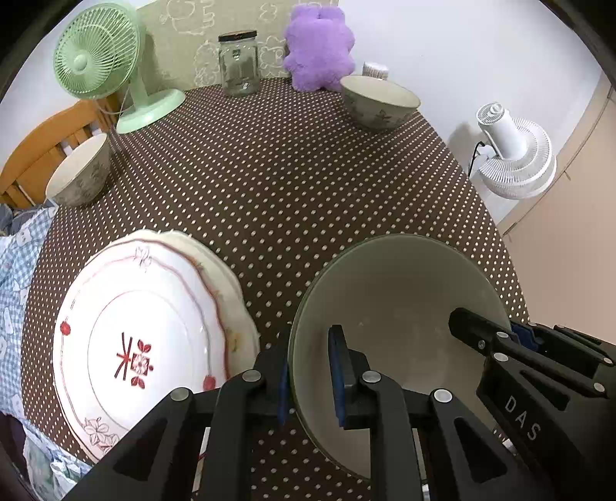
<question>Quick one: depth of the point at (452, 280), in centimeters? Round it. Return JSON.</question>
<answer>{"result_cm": 12}</answer>
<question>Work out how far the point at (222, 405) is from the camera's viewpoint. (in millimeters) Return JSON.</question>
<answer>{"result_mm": 60}</answer>
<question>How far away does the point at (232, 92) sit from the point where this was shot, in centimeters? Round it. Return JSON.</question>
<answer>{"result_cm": 34}</answer>
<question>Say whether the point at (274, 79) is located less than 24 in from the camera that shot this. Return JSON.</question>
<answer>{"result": true}</answer>
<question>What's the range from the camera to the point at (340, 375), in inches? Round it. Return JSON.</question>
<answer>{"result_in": 3}</answer>
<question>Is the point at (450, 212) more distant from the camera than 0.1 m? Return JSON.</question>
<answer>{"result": true}</answer>
